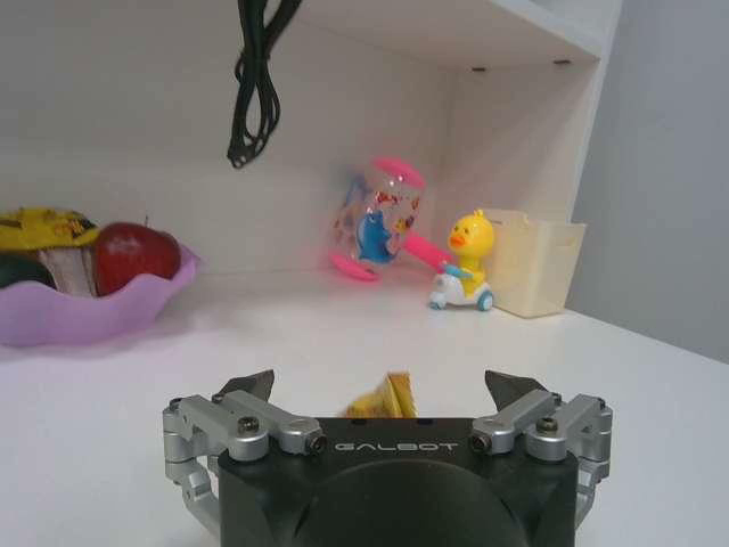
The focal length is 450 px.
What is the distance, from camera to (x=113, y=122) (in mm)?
485

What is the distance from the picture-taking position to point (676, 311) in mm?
767

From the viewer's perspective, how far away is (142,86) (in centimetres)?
49.1

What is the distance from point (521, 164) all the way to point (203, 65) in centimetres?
46.4

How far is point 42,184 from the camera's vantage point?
1.510 ft

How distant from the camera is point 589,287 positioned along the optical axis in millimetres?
856

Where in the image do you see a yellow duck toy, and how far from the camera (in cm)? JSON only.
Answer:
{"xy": [465, 262], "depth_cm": 58.0}

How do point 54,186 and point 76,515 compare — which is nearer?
point 76,515

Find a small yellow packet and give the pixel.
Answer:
(387,398)

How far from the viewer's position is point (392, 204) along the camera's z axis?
24.55 inches

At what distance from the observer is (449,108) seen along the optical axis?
772 millimetres

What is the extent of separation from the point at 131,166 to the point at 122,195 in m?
0.034

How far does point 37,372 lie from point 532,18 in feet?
1.841

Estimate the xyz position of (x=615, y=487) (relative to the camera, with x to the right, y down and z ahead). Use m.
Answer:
(0.150, 0.123, 0.260)

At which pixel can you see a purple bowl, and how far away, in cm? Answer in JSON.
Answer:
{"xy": [97, 307], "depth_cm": 33.2}

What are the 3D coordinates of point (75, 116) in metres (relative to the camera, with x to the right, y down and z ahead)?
(-0.299, -0.169, 0.464)

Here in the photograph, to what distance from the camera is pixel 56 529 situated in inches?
7.39

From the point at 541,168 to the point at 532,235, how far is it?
158 mm

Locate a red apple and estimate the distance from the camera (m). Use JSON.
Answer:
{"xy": [130, 253], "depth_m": 0.386}

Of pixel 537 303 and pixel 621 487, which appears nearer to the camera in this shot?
pixel 621 487

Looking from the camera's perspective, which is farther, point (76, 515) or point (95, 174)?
point (95, 174)
